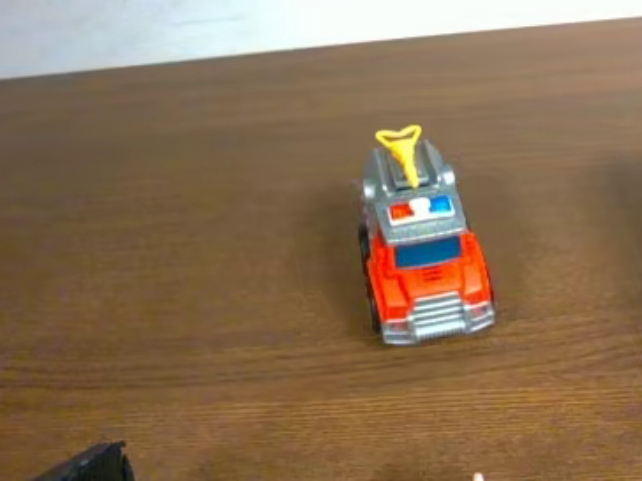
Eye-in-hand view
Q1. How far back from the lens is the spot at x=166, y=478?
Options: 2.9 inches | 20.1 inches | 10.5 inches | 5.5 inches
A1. 10.5 inches

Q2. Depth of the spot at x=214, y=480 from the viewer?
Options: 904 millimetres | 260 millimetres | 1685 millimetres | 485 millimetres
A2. 260 millimetres

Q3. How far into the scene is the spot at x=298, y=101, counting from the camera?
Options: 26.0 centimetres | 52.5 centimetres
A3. 52.5 centimetres

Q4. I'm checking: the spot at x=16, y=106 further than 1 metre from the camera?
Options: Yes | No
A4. No

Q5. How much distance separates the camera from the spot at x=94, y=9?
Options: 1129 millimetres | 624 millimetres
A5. 624 millimetres

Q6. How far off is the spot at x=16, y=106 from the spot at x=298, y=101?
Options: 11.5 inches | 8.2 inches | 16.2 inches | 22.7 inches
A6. 11.5 inches

